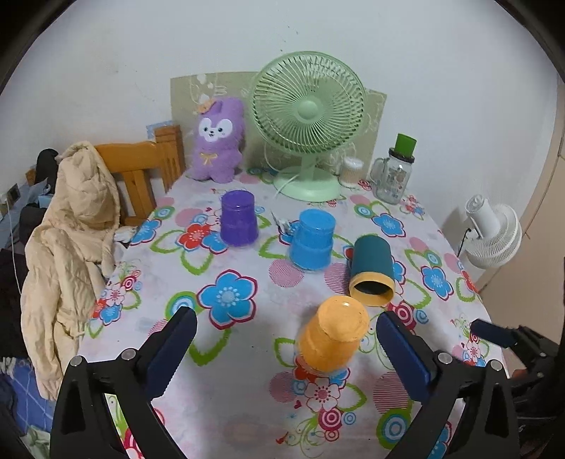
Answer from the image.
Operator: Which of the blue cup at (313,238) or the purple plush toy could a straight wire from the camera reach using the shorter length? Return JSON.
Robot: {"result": "the blue cup"}
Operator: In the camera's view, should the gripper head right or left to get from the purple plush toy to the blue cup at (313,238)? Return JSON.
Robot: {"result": "right"}
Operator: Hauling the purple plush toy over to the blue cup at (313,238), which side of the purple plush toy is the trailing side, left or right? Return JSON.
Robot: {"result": "left"}
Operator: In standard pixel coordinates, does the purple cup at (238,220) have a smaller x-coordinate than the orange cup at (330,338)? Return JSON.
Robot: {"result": "yes"}
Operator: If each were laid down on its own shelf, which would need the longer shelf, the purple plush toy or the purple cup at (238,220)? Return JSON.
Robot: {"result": "the purple plush toy"}
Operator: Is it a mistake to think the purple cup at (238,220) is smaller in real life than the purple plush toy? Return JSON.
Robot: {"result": "no"}
